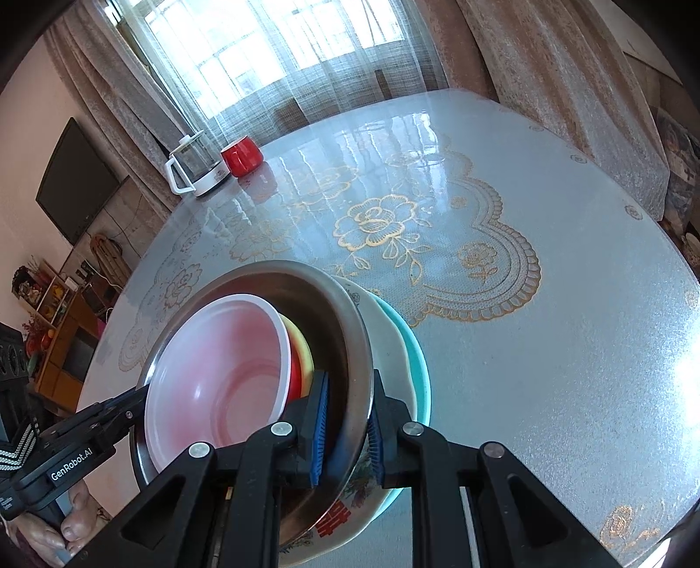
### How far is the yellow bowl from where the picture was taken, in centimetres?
approx. 11.8 cm

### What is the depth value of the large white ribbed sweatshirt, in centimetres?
no large white ribbed sweatshirt in view

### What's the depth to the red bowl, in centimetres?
approx. 11.0 cm

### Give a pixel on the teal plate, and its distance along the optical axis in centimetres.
(416,363), 13.1 cm

